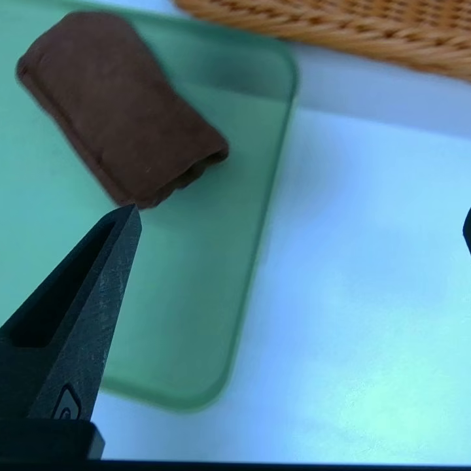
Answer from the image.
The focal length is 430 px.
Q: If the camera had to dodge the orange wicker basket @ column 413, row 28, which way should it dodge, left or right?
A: left
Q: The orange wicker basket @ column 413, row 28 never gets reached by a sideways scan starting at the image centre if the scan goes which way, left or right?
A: left
